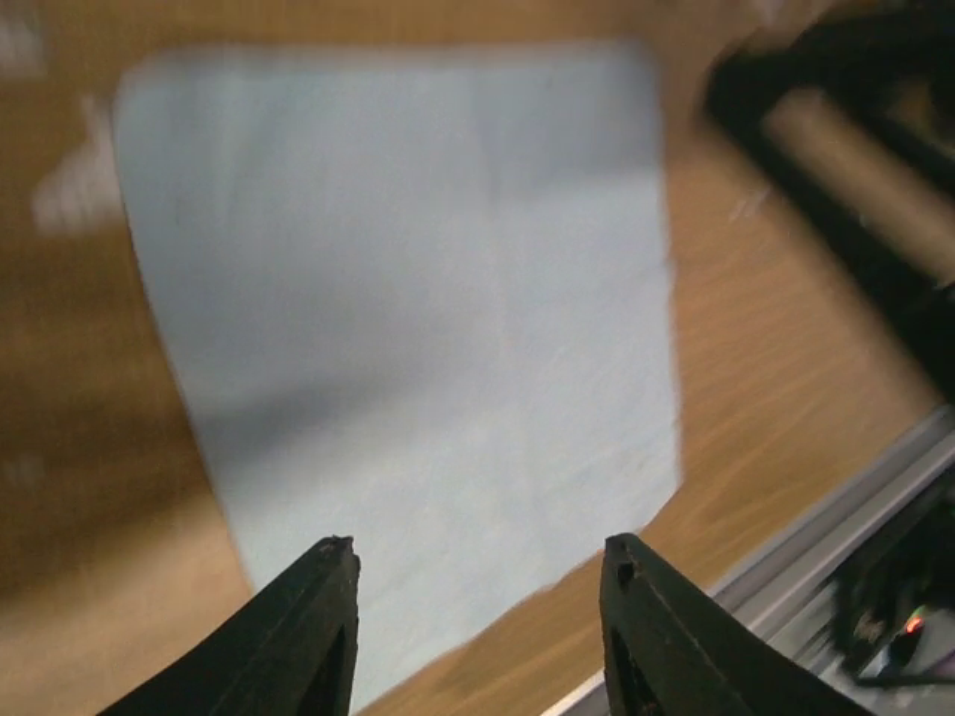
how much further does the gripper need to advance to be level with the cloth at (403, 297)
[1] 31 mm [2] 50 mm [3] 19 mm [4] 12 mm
2

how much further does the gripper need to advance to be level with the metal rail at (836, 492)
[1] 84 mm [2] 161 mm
2

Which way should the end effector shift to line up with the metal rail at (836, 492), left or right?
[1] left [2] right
2

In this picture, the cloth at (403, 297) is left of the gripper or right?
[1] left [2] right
1

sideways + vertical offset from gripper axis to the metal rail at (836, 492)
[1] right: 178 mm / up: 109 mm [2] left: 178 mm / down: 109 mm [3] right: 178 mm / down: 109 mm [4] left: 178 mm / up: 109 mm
3

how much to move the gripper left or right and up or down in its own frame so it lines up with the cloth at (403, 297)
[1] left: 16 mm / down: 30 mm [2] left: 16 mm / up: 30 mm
2

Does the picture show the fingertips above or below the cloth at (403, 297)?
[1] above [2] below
2

